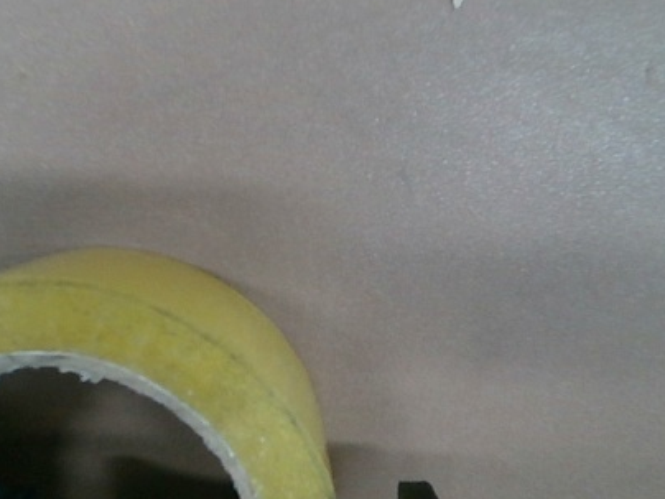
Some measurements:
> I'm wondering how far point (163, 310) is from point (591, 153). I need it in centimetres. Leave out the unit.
10.9
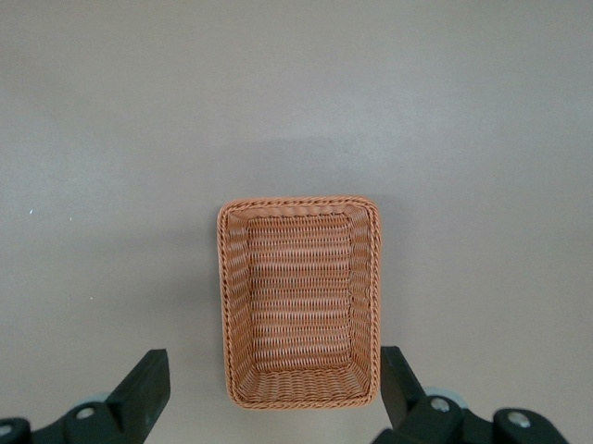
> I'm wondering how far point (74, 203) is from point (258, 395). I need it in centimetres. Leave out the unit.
44.8
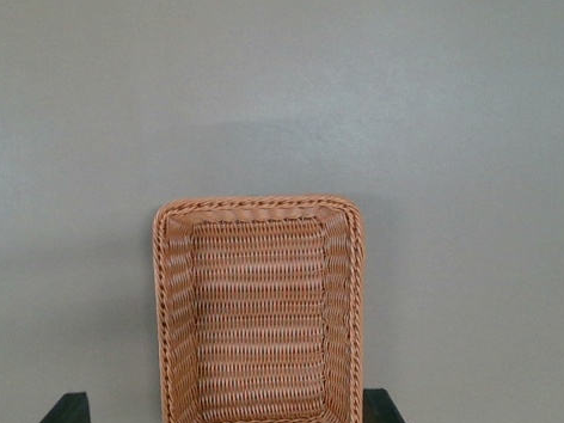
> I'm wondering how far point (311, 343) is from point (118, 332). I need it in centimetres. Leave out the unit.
25.8
